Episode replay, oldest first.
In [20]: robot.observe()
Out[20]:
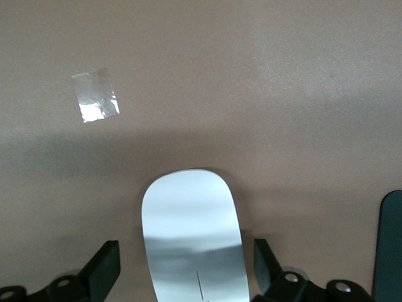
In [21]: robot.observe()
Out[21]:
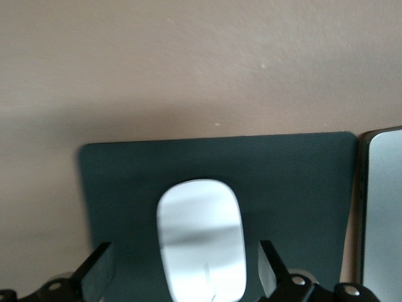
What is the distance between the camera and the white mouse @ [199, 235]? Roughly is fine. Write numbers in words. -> one hundred seventy-one millimetres
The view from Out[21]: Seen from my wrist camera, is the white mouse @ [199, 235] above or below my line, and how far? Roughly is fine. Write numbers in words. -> up by four millimetres
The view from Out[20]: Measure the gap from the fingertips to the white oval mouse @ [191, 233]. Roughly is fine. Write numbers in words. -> twenty-one millimetres
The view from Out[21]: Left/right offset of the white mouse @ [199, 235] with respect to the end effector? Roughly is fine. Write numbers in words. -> right by eight millimetres
